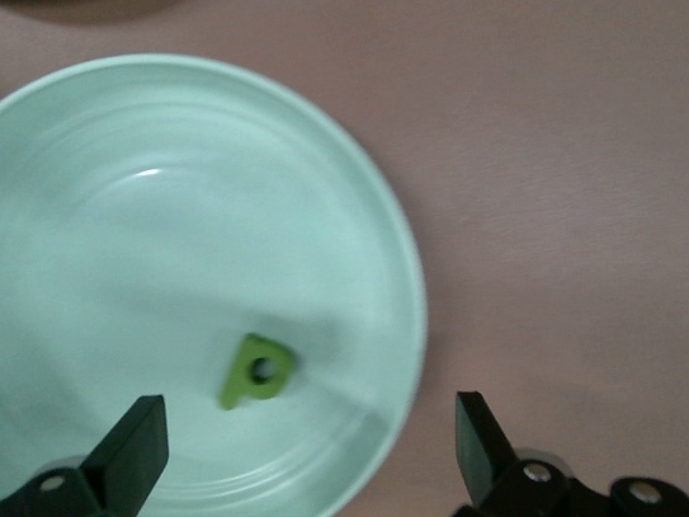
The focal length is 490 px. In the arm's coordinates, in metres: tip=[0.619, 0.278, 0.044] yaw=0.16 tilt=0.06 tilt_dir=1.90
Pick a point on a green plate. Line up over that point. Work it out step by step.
Green plate: pixel (147, 212)
Where the gripper would land: (318, 357)
Gap right in the image ≈ -0.069 m
Gap up in the image ≈ 0.063 m
Image right, in the arm's axes = (cos(yaw), sin(yaw)) = (cos(0.16), sin(0.16)) = (0.987, 0.159)
Image up, in the arm's axes = (-sin(yaw), cos(yaw)) = (-0.159, 0.987)
Move = gap right × image right + gap up × image up = -0.069 × (0.987, 0.159) + 0.063 × (-0.159, 0.987) = (-0.078, 0.051) m
New position = tip + move = (0.619, 0.278) + (-0.078, 0.051) = (0.541, 0.329) m
Distance to move = √((-0.078)² + 0.051²) = 0.093 m
Lined up already (within 0.02 m)? 0.093 ≥ 0.02, so no
